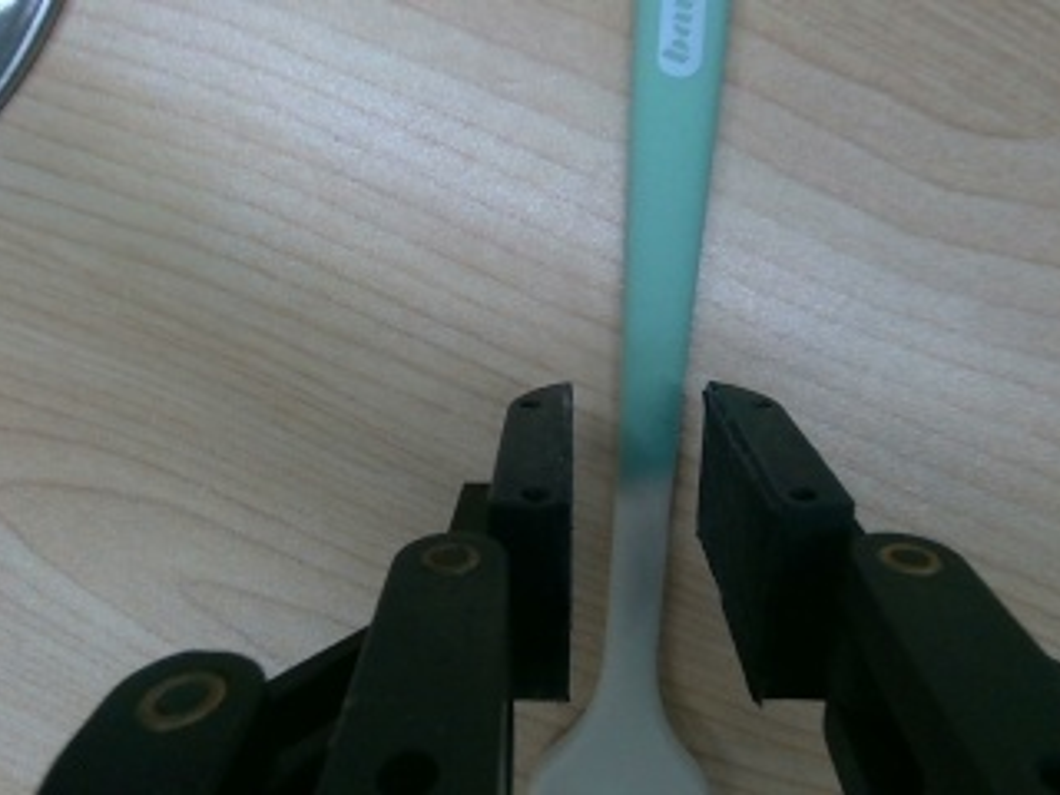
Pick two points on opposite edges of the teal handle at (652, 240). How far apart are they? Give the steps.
Physical size ≈ 1.2 cm
Edge pixels: (627, 239), (700, 243)
Size in the image = √((700 − 627)² + (243 − 239)²) = 73 px
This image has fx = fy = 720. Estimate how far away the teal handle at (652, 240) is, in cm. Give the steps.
Depth = focal length × physical size ÷ size in the image = 720 × 1.2 ÷ 73 = 11.8 cm
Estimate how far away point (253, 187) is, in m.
0.124
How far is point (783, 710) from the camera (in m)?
0.127
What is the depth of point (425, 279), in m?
0.124
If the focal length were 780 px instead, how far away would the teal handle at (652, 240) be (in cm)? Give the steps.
Depth = focal length × physical size ÷ size in the image = 780 × 1.2 ÷ 73 = 12.8 cm
